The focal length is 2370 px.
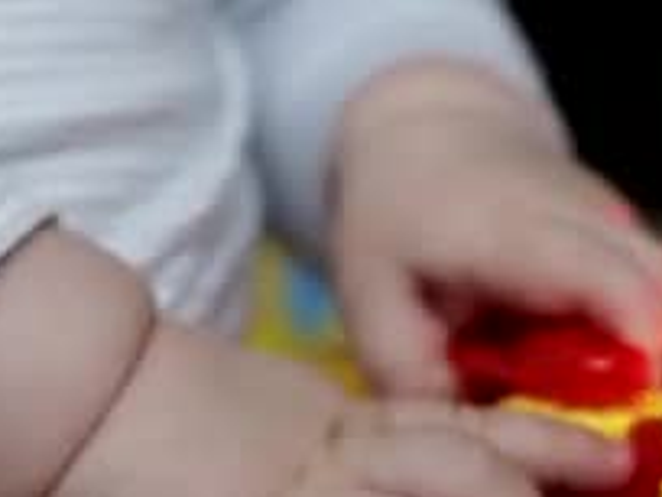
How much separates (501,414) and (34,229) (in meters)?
0.11

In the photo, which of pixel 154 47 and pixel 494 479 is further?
pixel 154 47

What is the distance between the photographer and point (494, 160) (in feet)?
2.15

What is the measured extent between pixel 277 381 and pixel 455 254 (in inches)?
4.9

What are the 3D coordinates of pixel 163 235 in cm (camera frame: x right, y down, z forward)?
(-4, 0, 61)

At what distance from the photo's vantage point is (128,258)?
597mm

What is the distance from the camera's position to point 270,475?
50cm

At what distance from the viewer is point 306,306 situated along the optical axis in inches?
32.9

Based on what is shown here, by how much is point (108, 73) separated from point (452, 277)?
108 mm

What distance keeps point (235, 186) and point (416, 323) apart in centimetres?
7

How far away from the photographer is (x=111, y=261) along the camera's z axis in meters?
0.52

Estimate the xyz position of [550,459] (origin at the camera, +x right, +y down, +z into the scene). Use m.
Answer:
(0.05, 0.05, 0.52)

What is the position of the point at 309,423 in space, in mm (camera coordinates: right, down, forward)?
(-5, 38, 520)

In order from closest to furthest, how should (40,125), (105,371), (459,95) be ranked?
(105,371)
(40,125)
(459,95)

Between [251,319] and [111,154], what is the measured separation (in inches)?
4.4

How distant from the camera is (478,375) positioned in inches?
24.3

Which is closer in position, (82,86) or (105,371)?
(105,371)

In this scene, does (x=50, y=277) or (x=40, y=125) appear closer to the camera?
(x=50, y=277)

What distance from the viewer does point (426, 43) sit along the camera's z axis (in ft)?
2.36

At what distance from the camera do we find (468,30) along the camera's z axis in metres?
0.73

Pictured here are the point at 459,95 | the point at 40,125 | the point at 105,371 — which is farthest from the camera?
the point at 459,95

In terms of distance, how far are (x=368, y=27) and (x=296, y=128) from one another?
4cm

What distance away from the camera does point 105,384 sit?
50 centimetres
